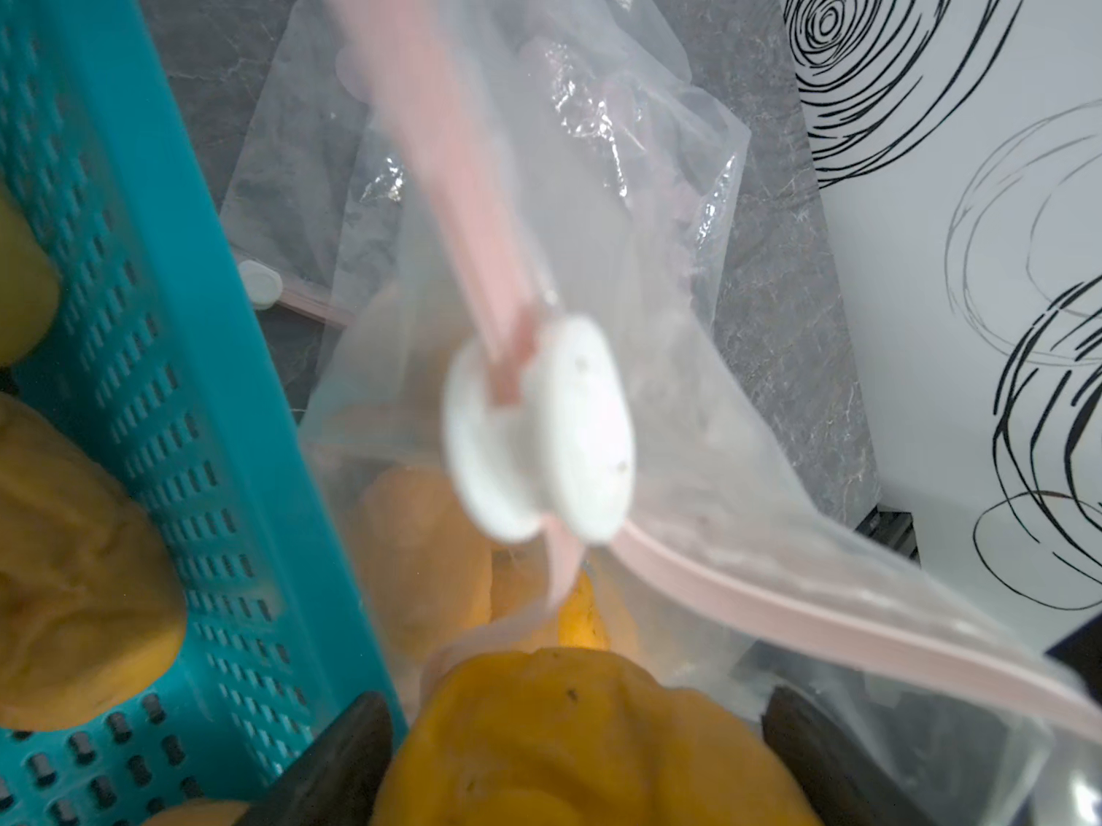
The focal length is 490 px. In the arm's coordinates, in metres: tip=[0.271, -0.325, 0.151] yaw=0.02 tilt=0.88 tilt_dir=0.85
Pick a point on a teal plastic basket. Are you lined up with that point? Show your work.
Teal plastic basket: pixel (152, 378)
Spot straight below the gripper: (574, 718)
Gap right in the picture ≈ -0.071 m
Gap up in the picture ≈ 0.066 m
Picture right, in the arm's axes = (cos(yaw), sin(yaw)) = (cos(0.02), sin(0.02)) = (1.000, 0.020)
Picture up, in the arm's axes = (-sin(yaw), cos(yaw)) = (-0.020, 1.000)
Move = gap right · picture right + gap up · picture up = -0.071 · (1.000, 0.020) + 0.066 · (-0.020, 1.000) = (-0.072, 0.065) m
Target = tip + move = (0.271, -0.325) + (-0.072, 0.065) = (0.199, -0.260) m
Length of the move = √((-0.072)² + 0.065²) = 0.097 m
Lined up (within 0.02 m)? 0.097 ≥ 0.02, so no
